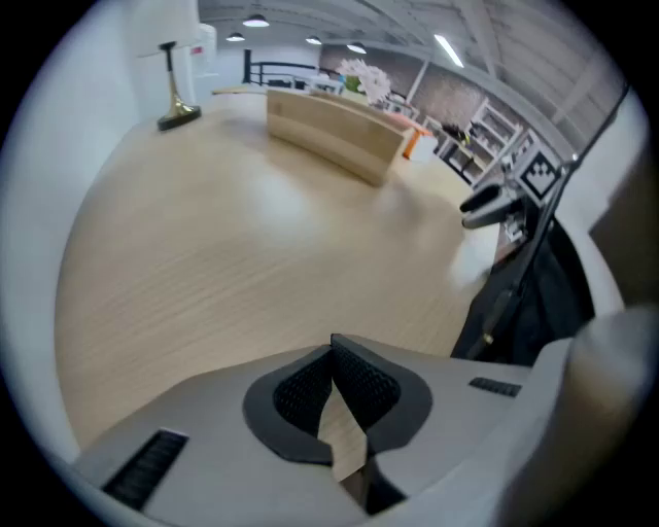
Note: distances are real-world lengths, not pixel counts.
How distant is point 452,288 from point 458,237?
0.113 meters

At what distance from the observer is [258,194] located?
0.159 m

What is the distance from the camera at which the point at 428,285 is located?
0.156 meters

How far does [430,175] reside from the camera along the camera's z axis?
1.029 ft

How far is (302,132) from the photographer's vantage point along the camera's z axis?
199 mm

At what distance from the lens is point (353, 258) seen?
0.488ft

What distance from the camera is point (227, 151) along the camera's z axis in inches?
7.24

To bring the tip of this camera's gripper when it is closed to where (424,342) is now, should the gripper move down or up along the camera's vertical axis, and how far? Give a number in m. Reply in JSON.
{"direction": "down", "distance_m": 0.023}

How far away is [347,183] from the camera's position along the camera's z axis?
20.2 cm

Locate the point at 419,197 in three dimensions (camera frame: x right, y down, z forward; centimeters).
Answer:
(15.5, -11.5, 24.0)

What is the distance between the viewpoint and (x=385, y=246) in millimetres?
166

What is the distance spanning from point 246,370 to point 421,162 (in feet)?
1.704

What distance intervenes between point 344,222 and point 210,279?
0.460 ft

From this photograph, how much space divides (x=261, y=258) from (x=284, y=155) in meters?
0.176

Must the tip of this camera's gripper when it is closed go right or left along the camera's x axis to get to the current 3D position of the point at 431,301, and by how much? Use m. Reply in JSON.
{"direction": "right", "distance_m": 0.100}

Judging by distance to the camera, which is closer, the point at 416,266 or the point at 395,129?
the point at 416,266

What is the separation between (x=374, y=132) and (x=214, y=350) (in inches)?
10.88

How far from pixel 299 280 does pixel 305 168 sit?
16.5 centimetres

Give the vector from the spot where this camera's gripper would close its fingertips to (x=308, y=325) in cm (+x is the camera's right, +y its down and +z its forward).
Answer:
(-2.5, -0.5, 0.3)

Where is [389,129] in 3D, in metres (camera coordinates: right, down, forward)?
(0.070, -0.161, 0.146)

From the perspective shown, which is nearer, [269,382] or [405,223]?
[269,382]

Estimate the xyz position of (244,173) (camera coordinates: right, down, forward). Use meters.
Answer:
(-0.112, -0.115, 0.170)

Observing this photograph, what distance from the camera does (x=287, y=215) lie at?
0.154 metres

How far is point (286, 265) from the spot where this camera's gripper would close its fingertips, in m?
0.072

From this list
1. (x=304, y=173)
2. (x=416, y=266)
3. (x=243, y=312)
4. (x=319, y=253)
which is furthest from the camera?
(x=304, y=173)

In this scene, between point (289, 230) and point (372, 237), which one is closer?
point (289, 230)

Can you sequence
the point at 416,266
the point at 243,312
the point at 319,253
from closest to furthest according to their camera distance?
1. the point at 243,312
2. the point at 319,253
3. the point at 416,266
